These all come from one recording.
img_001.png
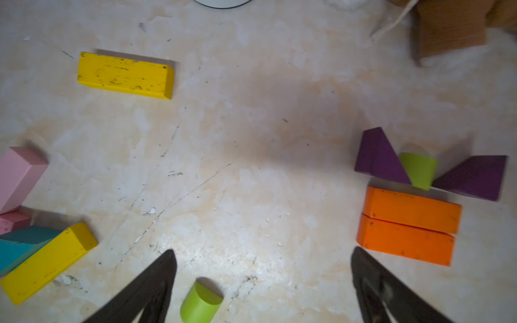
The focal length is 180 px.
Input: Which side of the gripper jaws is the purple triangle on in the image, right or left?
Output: Right
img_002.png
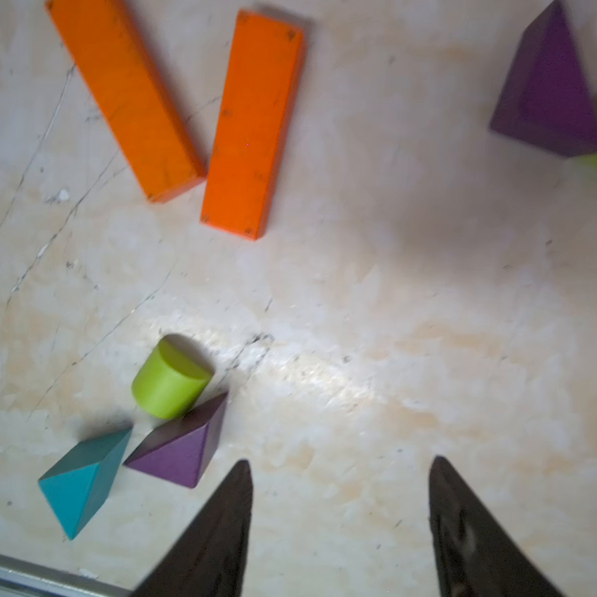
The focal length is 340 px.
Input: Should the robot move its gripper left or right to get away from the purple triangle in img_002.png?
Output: Left
